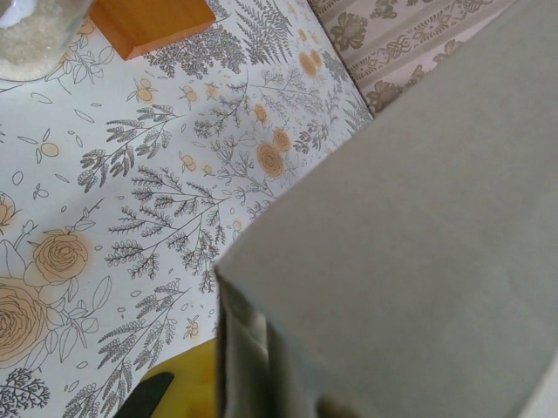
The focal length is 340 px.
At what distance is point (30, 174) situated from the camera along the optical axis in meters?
0.19

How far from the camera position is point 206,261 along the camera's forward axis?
265mm

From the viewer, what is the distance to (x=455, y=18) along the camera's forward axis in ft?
1.80

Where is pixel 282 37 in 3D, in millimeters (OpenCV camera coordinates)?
(1, -238, 468)

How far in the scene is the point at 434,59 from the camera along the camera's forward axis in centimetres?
59.3

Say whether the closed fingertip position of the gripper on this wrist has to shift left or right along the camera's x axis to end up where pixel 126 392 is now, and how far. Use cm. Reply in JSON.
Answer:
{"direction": "left", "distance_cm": 9.2}

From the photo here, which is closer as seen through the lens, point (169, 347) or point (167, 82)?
point (169, 347)

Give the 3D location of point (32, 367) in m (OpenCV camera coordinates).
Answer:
(-0.124, 0.079, 0.168)

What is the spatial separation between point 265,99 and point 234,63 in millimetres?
51

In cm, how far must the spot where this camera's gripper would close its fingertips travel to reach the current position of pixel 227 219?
20.8

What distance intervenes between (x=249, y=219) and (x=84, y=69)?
0.17m

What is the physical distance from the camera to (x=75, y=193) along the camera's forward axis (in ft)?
0.68

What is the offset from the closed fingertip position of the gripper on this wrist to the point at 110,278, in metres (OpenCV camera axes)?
(-0.107, 0.008, 0.114)

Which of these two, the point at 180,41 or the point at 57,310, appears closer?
the point at 57,310

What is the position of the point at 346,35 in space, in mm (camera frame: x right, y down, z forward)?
(120, -325, 629)

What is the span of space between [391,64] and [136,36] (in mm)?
505

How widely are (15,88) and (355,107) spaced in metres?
0.50

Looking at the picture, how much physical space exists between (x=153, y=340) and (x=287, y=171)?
22.8cm

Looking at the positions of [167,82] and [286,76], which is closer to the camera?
[167,82]

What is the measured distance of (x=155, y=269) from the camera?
0.759 feet

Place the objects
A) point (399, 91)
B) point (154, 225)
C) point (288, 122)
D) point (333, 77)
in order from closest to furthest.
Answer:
1. point (154, 225)
2. point (288, 122)
3. point (333, 77)
4. point (399, 91)

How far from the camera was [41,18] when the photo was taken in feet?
0.53

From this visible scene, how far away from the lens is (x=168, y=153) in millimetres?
268

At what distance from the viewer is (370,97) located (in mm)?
676

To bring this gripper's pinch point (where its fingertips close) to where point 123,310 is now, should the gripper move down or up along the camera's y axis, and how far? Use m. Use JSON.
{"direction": "down", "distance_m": 0.028}

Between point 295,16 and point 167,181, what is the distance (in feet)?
1.29

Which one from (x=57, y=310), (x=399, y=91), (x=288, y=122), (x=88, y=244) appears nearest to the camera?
(x=57, y=310)
